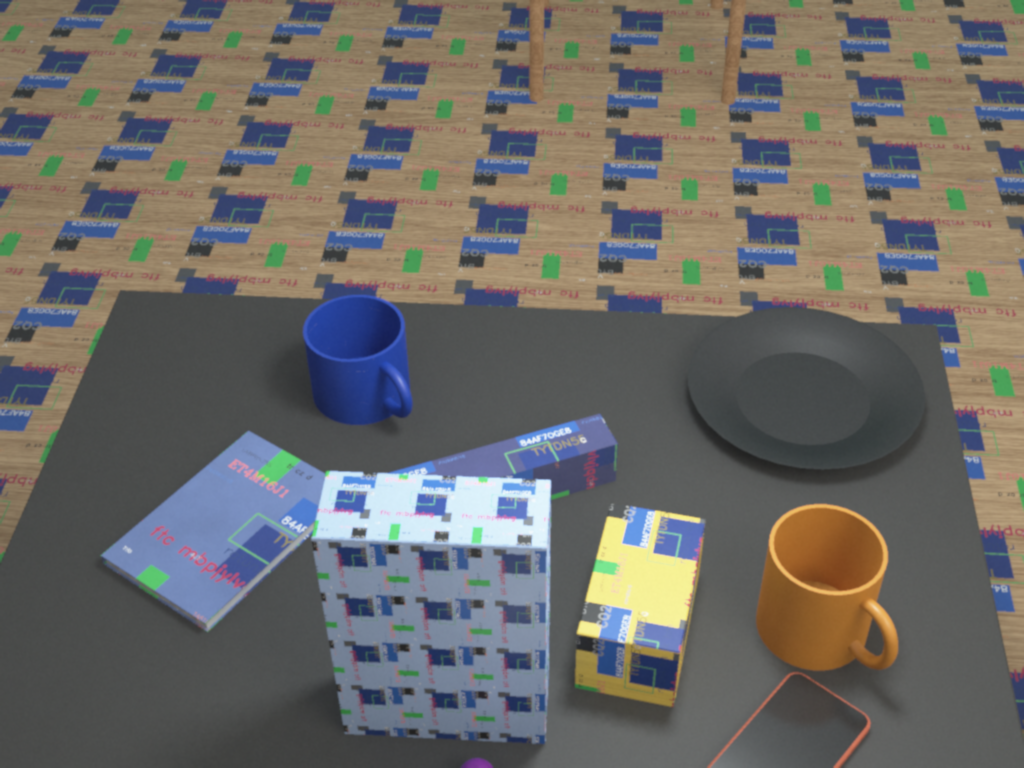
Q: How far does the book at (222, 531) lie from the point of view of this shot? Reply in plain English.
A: That's 1.145 m.
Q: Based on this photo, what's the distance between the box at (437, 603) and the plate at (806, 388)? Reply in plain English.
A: They're about 0.502 m apart.
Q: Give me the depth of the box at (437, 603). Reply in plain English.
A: The camera is 0.903 m from the box at (437, 603).
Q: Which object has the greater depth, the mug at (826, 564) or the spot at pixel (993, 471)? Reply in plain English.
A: The spot at pixel (993, 471) sits farther back.
